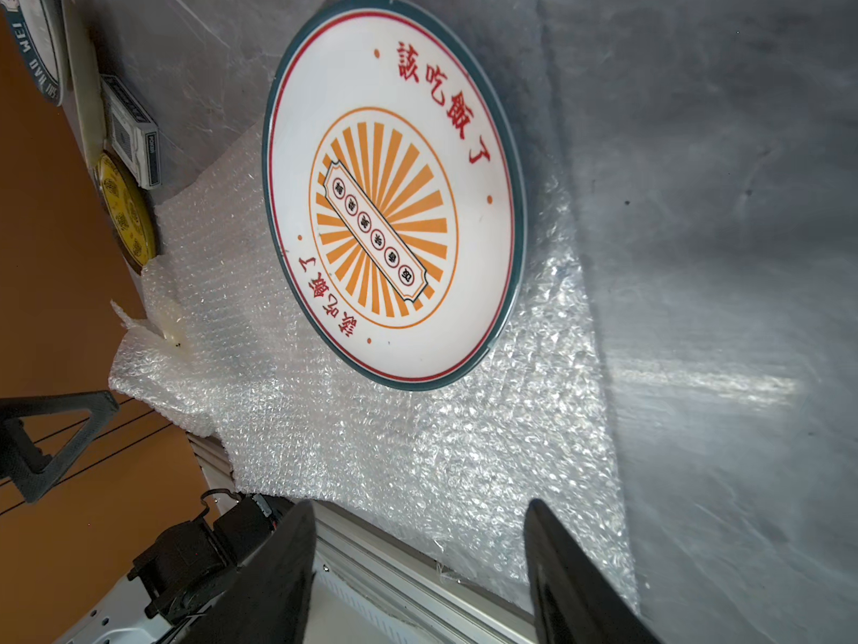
Operator: The plate at x=393, y=180 on the left side of the tool?
Robot: yep
Operator: How much further along its pointing direction must the tool tip go to reach the level of the plate at x=393, y=180? In centimetres, please.
Robot: 13.9 cm from the fingertips.
